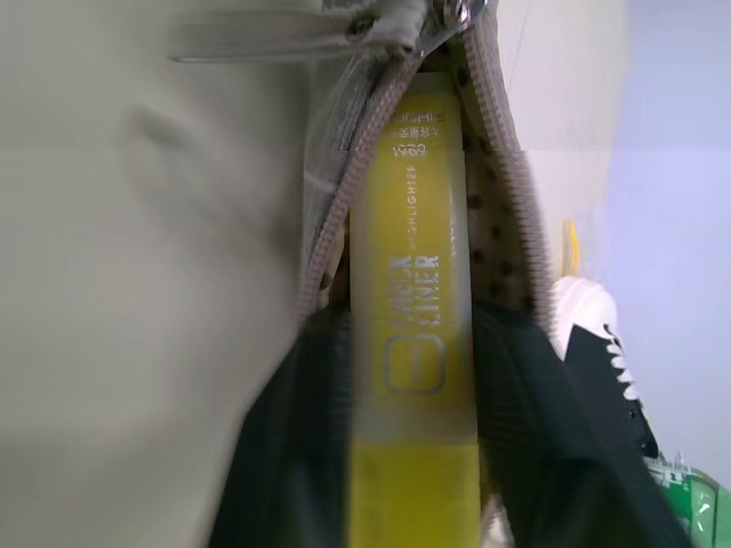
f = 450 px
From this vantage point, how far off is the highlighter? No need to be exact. 0.09 m
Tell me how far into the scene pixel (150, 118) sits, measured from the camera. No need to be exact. 0.13 m
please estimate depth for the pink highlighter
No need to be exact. not in this picture
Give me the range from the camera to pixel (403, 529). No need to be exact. 0.09 m
